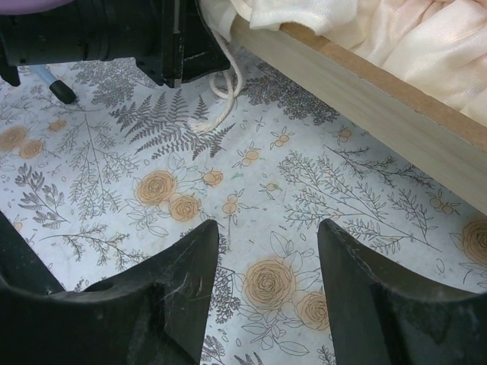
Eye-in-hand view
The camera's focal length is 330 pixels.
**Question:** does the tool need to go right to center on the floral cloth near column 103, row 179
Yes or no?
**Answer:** no

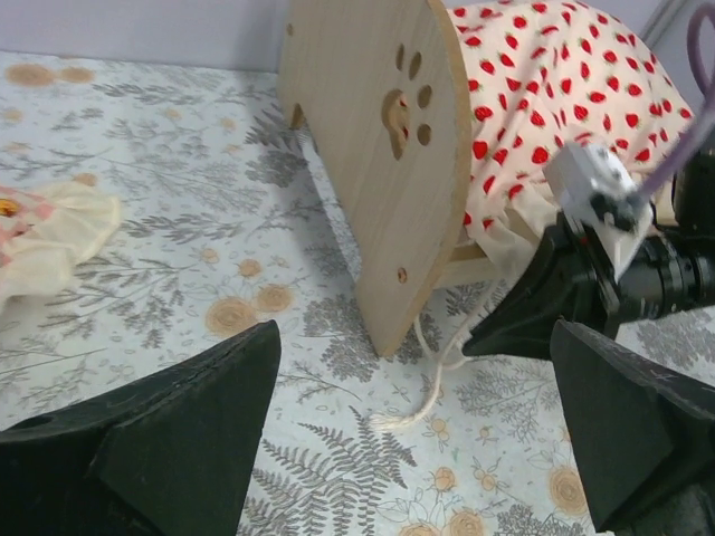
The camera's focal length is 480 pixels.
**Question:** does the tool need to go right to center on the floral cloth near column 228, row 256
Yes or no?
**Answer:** no

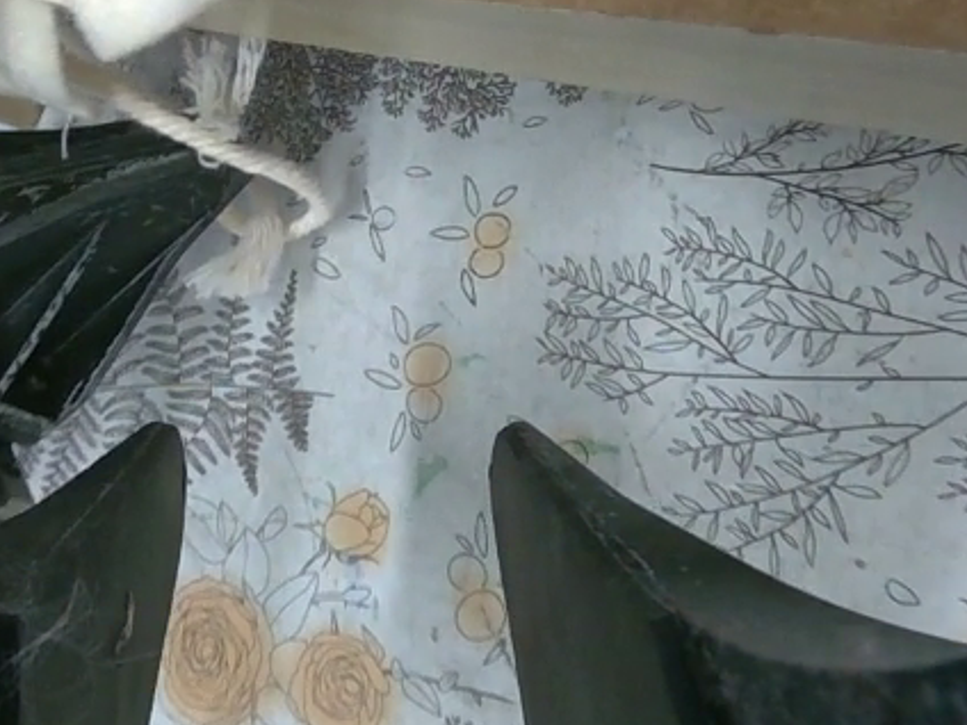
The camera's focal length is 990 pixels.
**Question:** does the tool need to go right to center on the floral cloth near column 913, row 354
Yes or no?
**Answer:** yes

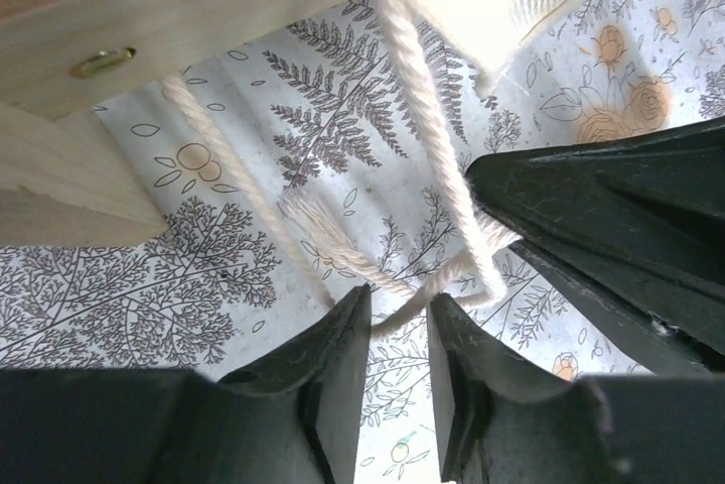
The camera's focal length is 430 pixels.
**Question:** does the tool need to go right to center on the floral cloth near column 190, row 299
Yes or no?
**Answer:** no

